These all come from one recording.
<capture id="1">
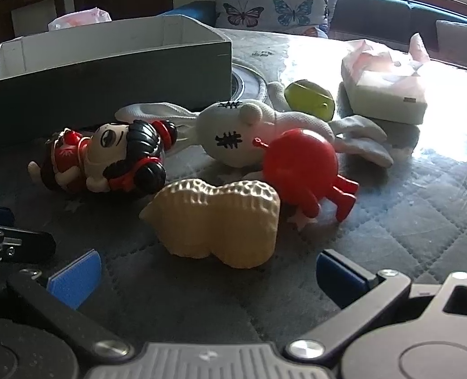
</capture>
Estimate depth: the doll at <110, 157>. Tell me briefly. 0.188 metres or so.
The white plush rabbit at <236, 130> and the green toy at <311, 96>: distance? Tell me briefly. About 0.079 metres.
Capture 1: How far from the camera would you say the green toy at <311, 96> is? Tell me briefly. 0.259 metres or so.
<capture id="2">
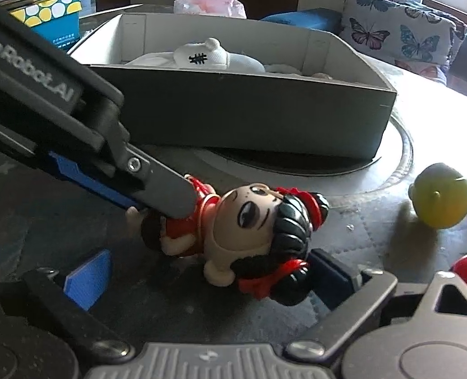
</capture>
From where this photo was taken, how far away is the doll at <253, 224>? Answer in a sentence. It's roughly 0.146 metres from the lens.
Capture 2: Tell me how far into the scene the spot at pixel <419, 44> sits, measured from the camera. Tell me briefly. Roughly 1.308 metres from the viewpoint.
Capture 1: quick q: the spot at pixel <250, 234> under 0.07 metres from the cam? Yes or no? no
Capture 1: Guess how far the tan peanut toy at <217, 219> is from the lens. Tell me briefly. Close to 0.163 metres.
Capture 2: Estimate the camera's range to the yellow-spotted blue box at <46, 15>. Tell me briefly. About 0.389 metres from the camera.
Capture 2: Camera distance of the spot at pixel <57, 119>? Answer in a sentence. Its depth is about 0.079 metres.
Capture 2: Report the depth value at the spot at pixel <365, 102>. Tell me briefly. Roughly 0.252 metres from the viewpoint.
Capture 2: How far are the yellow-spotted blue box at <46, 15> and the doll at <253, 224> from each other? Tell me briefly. Somewhere around 0.463 metres.
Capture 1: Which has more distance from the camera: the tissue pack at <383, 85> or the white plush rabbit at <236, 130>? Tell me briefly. Farther: the tissue pack
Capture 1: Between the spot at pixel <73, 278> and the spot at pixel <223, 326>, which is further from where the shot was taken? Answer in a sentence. The spot at pixel <223, 326> lies farther out.
